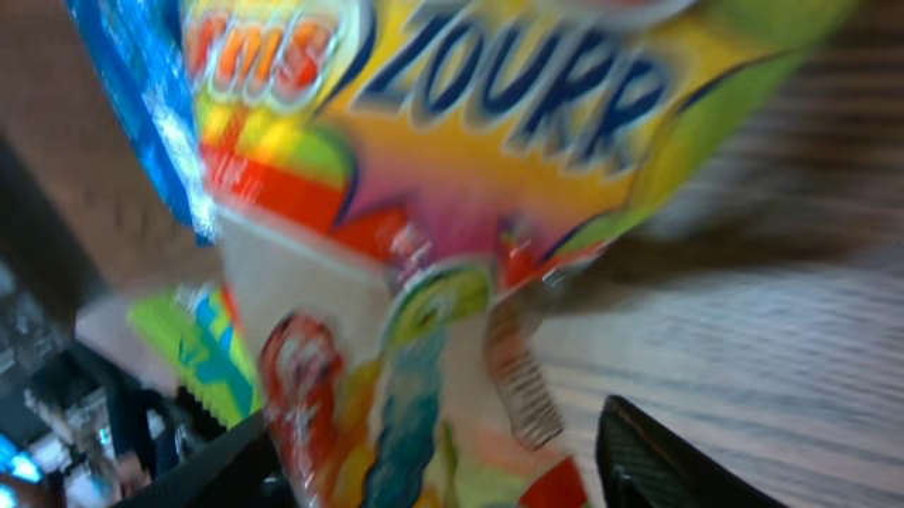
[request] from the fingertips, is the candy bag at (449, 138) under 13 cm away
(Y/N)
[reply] Y.
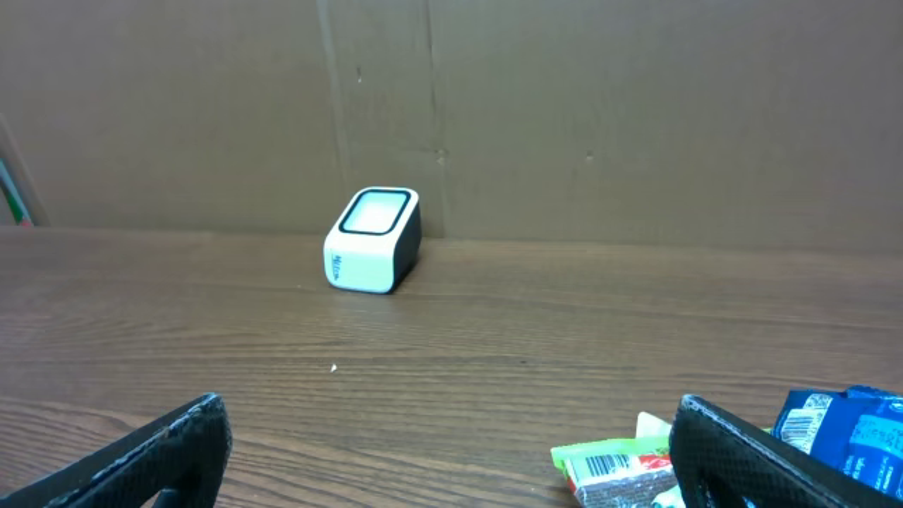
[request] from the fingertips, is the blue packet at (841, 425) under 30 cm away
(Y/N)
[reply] Y.
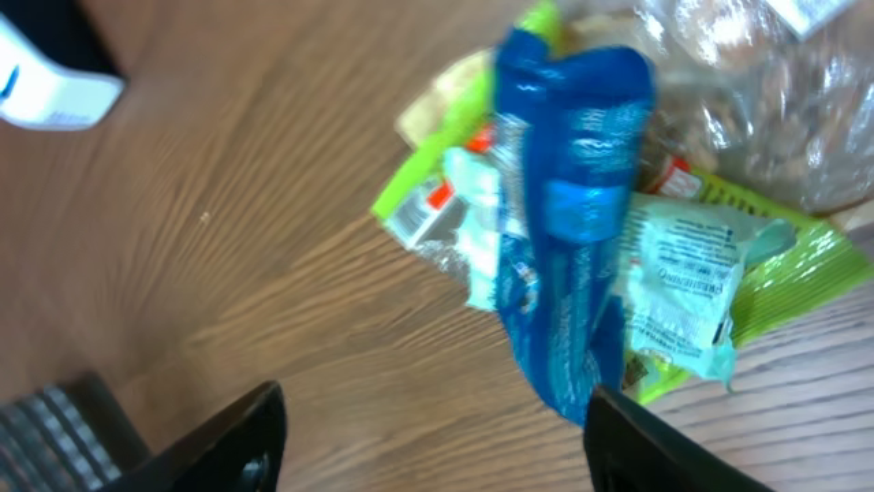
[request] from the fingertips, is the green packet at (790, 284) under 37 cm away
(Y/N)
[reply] Y.
